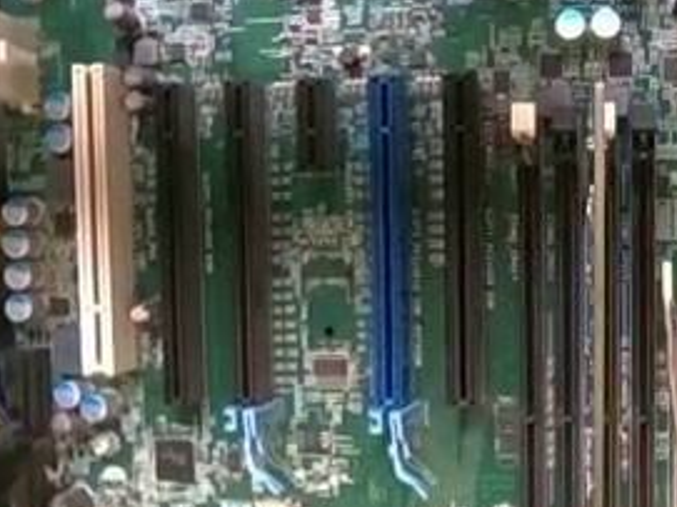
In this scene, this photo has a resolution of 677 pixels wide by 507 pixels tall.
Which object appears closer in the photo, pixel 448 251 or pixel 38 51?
pixel 448 251

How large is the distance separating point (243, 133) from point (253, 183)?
0.014 metres

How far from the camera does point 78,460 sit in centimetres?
30.5

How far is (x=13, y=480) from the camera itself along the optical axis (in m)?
0.258

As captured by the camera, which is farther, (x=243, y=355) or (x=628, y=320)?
(x=243, y=355)

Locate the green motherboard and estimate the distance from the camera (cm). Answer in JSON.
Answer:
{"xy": [313, 330], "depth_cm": 28.6}

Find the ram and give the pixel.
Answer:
(600, 330)

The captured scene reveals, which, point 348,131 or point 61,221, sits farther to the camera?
point 61,221

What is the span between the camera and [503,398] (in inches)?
10.65

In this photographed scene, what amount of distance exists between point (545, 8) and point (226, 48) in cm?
9.1

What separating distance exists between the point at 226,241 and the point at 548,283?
93 millimetres

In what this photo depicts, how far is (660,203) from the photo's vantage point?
0.849ft

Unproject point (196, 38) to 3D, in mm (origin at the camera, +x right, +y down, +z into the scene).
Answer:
(-39, -61, 294)

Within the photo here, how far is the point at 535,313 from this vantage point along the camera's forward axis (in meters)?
0.265

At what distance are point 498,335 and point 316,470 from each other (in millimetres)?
66

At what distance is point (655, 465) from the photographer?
25.7 centimetres

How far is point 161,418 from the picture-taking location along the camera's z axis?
29.9cm

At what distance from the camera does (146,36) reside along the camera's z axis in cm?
29.8

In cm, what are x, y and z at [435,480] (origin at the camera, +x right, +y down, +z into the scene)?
(2.8, 6.5, 27.6)
